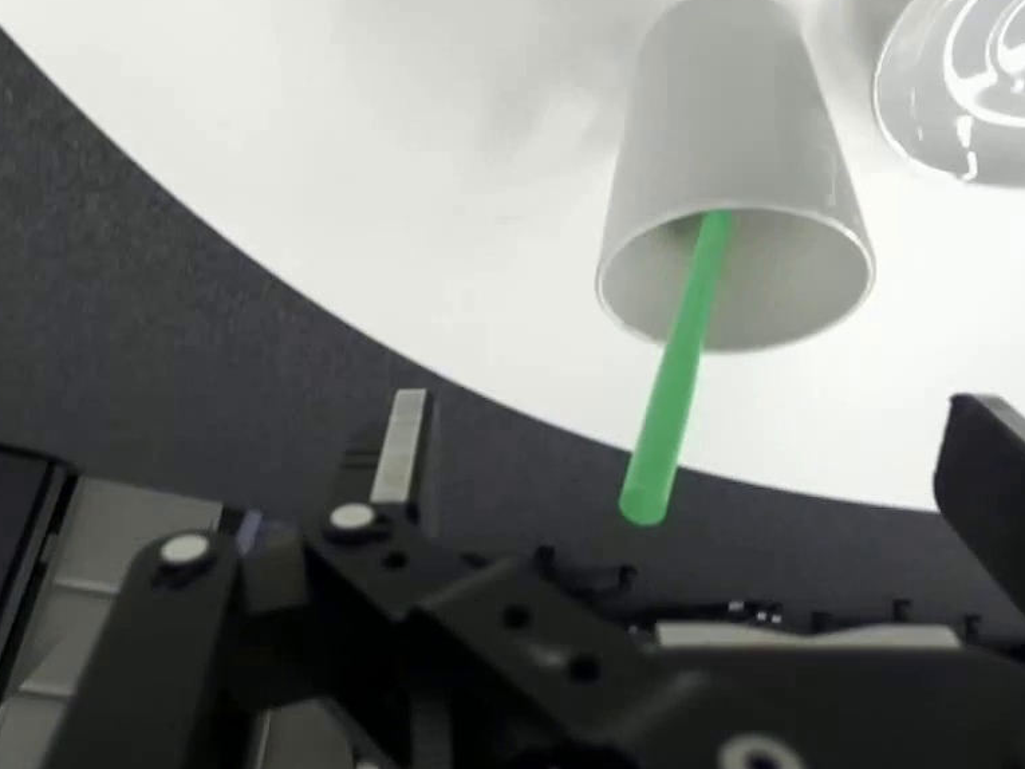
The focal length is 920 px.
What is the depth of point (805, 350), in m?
0.533
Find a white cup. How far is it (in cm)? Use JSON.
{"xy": [728, 149], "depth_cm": 27.7}
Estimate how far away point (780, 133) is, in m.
0.281
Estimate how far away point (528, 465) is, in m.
2.611
